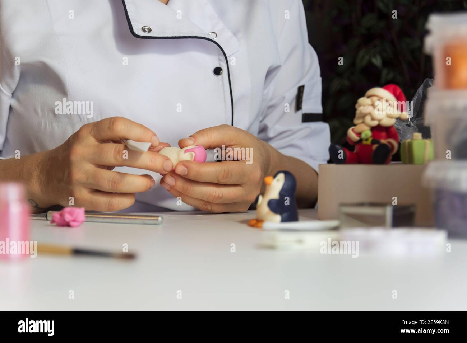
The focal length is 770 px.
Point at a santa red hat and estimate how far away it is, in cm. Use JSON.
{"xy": [387, 93], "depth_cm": 77.5}
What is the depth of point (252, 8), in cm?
102.1
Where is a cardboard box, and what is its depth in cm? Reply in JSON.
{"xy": [373, 188], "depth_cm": 74.8}
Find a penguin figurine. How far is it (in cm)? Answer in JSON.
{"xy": [277, 200], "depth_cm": 72.6}
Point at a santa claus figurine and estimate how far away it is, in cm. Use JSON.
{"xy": [373, 127], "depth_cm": 78.7}
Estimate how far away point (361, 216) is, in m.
0.655
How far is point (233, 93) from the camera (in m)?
0.973
